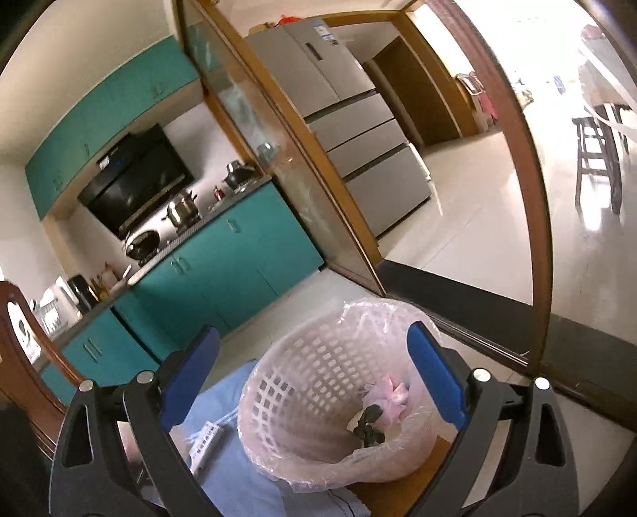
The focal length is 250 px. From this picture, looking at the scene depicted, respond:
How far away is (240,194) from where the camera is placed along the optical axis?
152.6cm

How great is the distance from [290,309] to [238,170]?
112.8cm

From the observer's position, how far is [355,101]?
4.902ft

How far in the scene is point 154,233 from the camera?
1.557 m

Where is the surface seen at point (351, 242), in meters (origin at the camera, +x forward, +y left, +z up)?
(1.073, -0.158, 0.070)

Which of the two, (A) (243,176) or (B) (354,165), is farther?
(A) (243,176)

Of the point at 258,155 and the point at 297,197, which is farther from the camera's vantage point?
the point at 258,155

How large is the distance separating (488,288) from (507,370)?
39.7 centimetres

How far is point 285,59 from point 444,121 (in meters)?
3.147

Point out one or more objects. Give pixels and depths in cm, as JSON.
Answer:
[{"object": "lined pink basket", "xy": [302, 377], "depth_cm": 38.6}, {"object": "dark scrap", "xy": [368, 429], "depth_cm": 31.9}, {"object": "printed packet", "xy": [205, 440], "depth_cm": 28.6}]

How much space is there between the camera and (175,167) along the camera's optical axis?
64.56 inches

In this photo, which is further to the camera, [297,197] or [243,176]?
[243,176]

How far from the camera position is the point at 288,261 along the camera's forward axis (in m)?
1.704

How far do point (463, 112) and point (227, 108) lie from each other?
344.7 centimetres

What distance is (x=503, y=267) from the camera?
0.820m

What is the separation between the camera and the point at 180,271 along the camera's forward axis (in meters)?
1.461

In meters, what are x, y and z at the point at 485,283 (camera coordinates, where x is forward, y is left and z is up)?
(0.825, -0.694, -0.103)

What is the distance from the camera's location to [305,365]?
393mm
